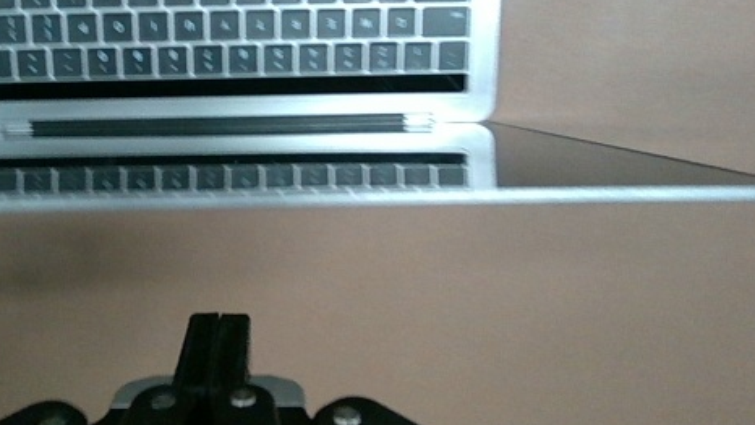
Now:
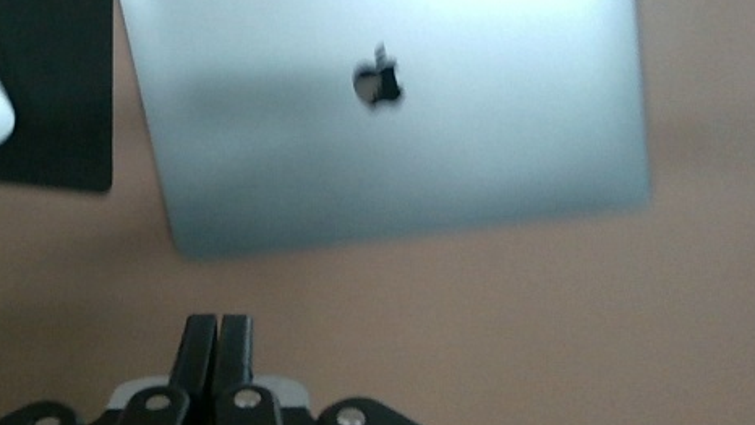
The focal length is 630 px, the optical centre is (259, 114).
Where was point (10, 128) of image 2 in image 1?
out of view
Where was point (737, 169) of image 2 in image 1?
[581, 94]
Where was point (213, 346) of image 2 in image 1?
on the gripper
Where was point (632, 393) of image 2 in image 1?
[446, 334]
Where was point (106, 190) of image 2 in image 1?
out of view
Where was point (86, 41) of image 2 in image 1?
out of view
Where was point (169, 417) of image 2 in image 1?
on the gripper
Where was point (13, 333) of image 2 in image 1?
out of view
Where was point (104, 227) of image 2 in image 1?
out of view
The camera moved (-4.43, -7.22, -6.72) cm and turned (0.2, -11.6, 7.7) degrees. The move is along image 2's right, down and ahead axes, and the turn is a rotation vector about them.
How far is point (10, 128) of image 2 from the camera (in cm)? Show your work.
Match in image 1: out of view, so can't triangulate
Estimated depth: about 43.0 cm
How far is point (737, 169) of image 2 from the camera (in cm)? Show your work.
Match in image 1: (581, 94)
Lens distortion: small
Corrected for the turn = (581, 94) rotated by (-0.2, 11.6, -7.7) degrees = (756, 35)
Disparity in y = 35 - 169 = -134 px
Pixels from centre = 35 - 114 = -79 px
Depth = (focal length * move down - pixels from centre * move ahead) / disparity = (630 * (-7.22) - (-79) * (-6.72)) / (-134) = (-4548.6 - 530.88) / (-134) = -5079.48 / (-134) = 37.9 cm
